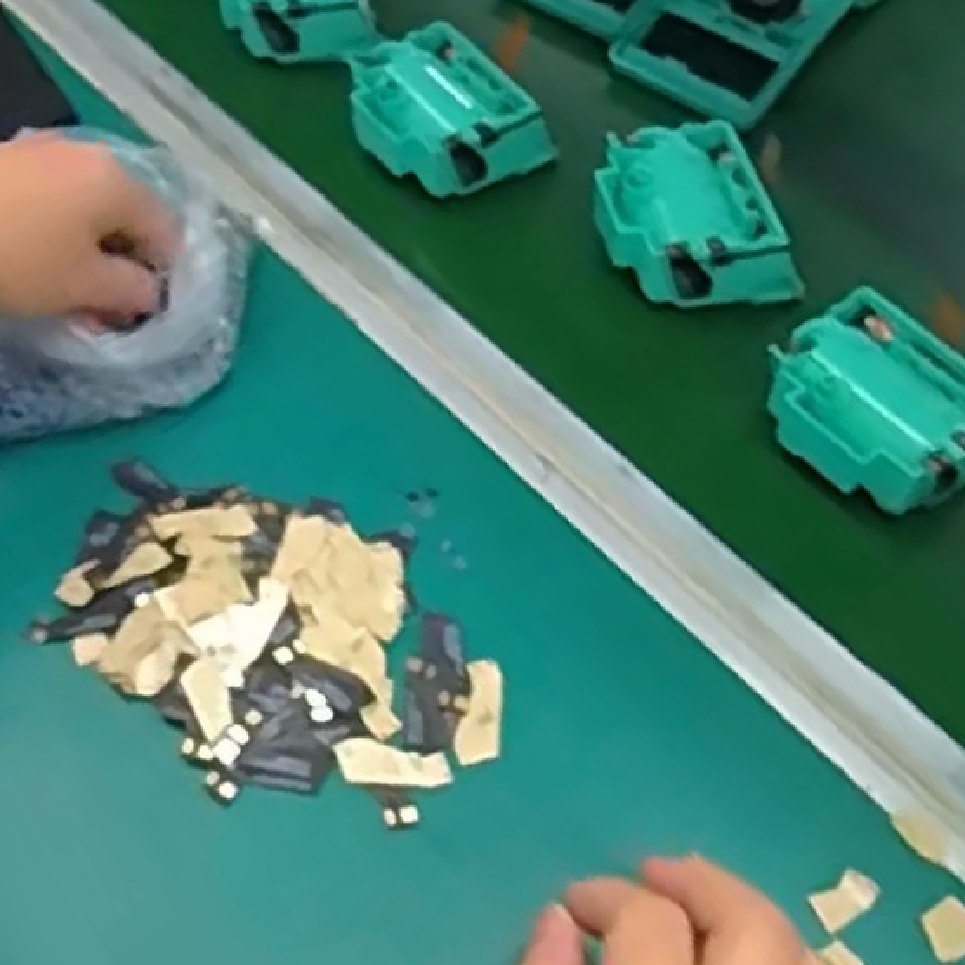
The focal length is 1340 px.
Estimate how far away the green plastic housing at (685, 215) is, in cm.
56.5
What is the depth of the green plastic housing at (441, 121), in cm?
61.0
